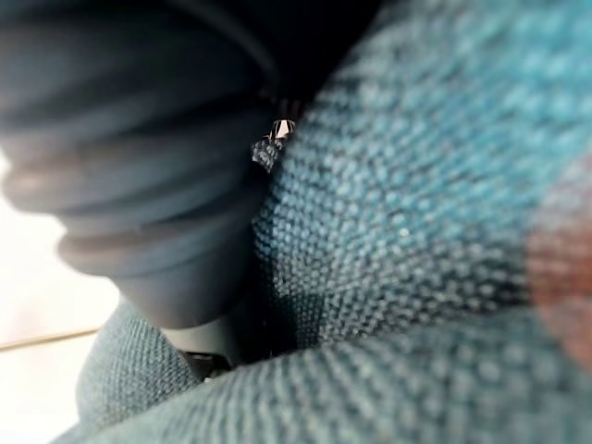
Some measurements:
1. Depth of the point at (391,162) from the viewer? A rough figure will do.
It's roughly 5cm from the lens.
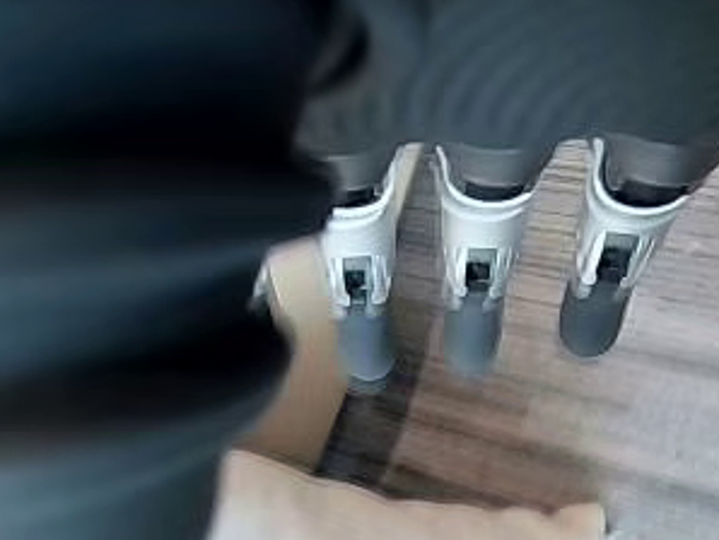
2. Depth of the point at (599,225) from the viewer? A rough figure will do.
It's roughly 14cm from the lens.
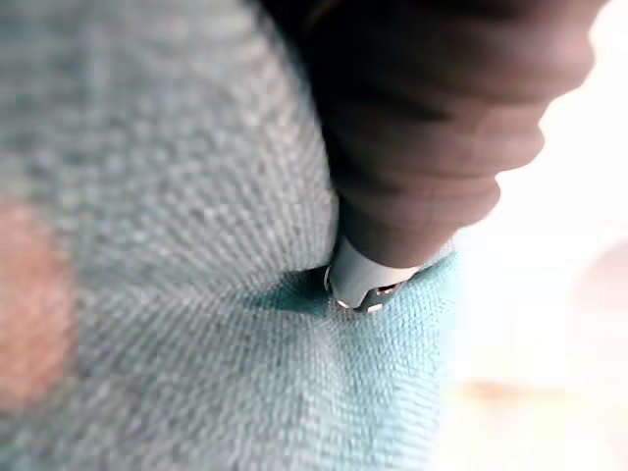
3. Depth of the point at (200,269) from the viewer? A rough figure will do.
It's roughly 9cm from the lens.
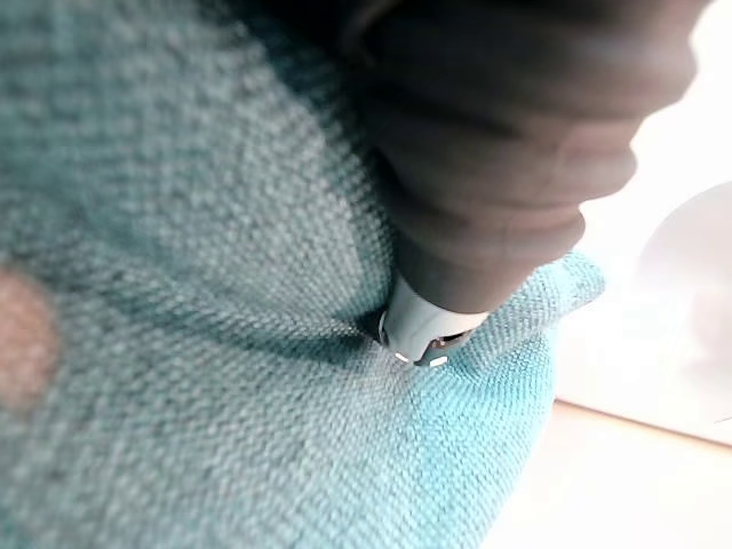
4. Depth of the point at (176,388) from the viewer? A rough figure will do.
It's roughly 6cm from the lens.
